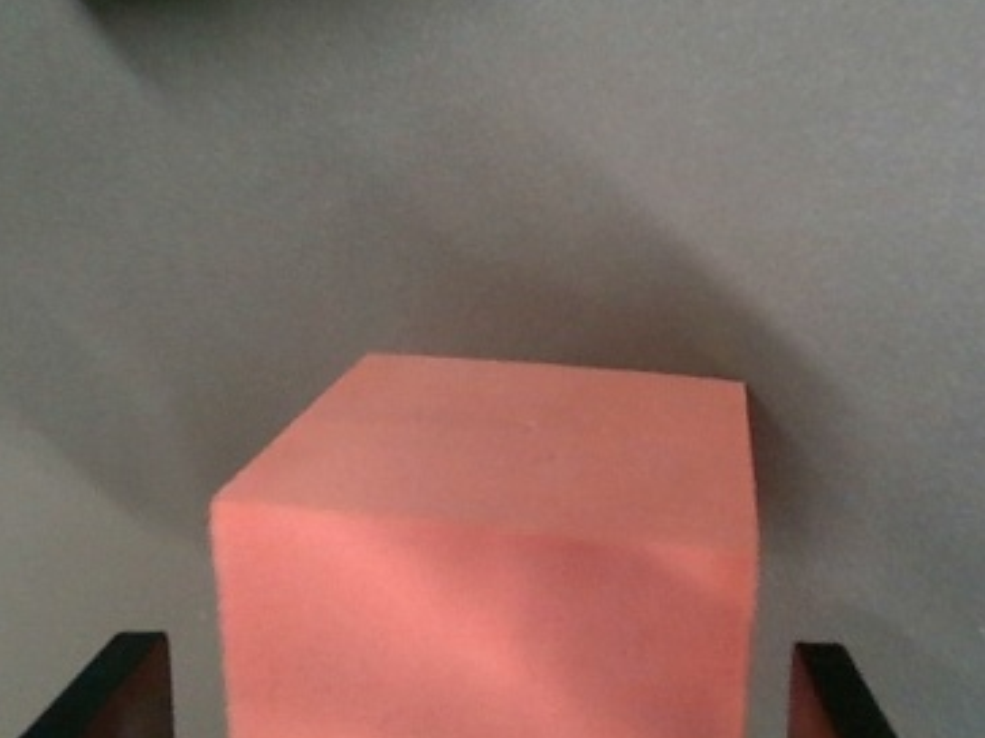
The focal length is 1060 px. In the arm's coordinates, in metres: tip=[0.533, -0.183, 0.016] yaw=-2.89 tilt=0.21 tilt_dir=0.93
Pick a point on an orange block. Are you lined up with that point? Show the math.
Orange block: pixel (489, 676)
Spot straight below the gripper: (482, 694)
Gap right in the image ~ 0.011 m
Gap up in the image ~ 0.029 m
Image right, in the arm's axes = (cos(yaw), sin(yaw)) = (cos(-2.89), sin(-2.89)) = (-0.969, -0.249)
Image up, in the arm's axes = (-sin(yaw), cos(yaw)) = (0.249, -0.969)
Move = gap right * image right + gap up * image up = 0.011 * (-0.969, -0.249) + 0.029 * (0.249, -0.969) = (-0.003, -0.031) m
Goal = tip + move = (0.533, -0.183) + (-0.003, -0.031) = (0.530, -0.214) m
Distance to move = sqrt((-0.003)**2 + (-0.031)**2) = 0.031 m
Lined up (within 0.02 m)? 0.031 >= 0.02, so no
